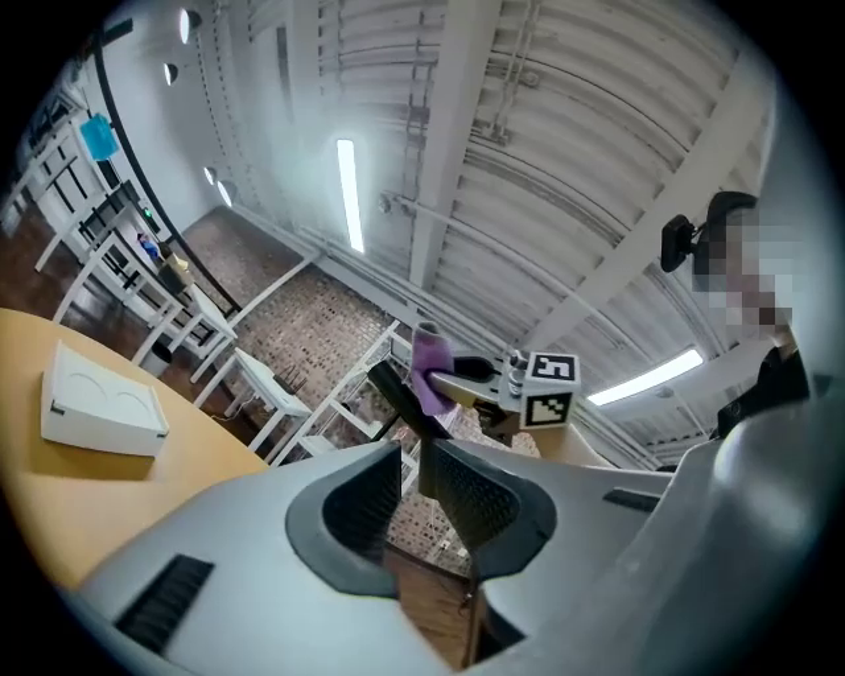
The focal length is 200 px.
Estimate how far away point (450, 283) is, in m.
2.615
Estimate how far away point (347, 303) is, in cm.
282.4
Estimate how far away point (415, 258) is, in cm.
212.3
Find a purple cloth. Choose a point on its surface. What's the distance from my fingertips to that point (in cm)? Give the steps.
Where the fingertips would meet: pixel (435, 426), depth ~ 11.0 cm
Purple cloth: pixel (429, 349), depth ~ 25.8 cm
Forward = object depth - fingertip depth = 25.8 - 11.0 = 14.8 cm
Right of the fingertips ~ 0.3 cm
Down from the fingertips ~ -3.5 cm
Total distance = sqrt(forward**2 + right**2 + down**2) = sqrt(14.8**2 + 0.3**2 + (-3.5)**2) = 15.2 cm
